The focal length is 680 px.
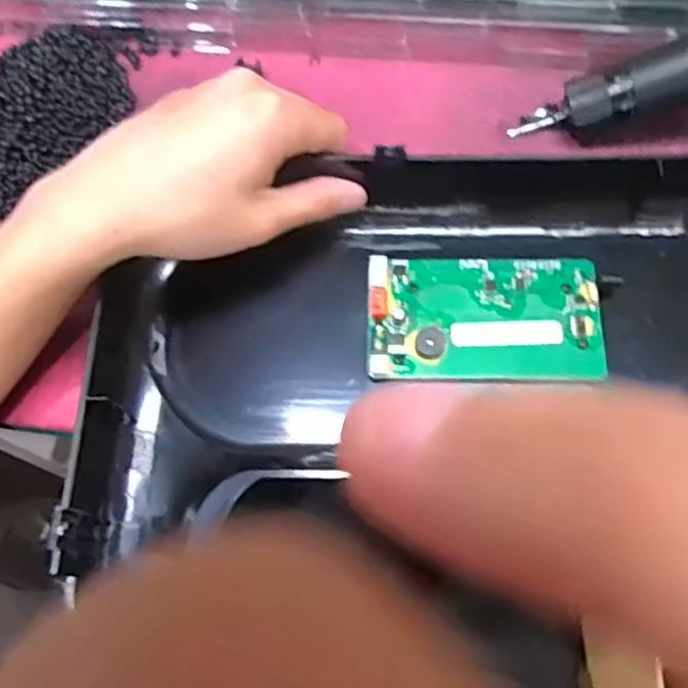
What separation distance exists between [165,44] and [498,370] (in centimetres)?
27.0

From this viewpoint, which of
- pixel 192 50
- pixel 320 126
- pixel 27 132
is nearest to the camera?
pixel 320 126

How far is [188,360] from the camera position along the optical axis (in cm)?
33.9

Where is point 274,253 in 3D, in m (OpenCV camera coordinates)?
(-0.036, -0.047, 0.348)

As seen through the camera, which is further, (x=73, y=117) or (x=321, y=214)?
(x=73, y=117)

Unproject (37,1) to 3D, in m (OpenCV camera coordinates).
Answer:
(-0.167, -0.187, 0.369)

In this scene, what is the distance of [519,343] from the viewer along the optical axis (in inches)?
12.23

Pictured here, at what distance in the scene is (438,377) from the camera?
0.305 meters

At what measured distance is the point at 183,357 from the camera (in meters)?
0.336

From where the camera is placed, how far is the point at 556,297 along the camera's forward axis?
0.318 metres

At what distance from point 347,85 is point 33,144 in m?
0.172

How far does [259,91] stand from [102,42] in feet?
0.540

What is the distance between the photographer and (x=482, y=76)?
0.376 m

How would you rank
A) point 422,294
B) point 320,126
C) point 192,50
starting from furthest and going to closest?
point 192,50
point 422,294
point 320,126

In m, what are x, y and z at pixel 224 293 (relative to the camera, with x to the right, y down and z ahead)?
(-0.060, -0.025, 0.340)

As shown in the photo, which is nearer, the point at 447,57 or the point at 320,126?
the point at 320,126

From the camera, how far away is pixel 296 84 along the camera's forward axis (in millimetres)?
374

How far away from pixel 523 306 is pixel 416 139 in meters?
0.116

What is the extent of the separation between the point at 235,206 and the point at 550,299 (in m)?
0.151

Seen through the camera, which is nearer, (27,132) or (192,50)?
(27,132)

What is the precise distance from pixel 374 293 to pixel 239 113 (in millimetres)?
100

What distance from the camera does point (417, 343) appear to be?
309mm

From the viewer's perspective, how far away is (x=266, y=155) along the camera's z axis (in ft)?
0.922
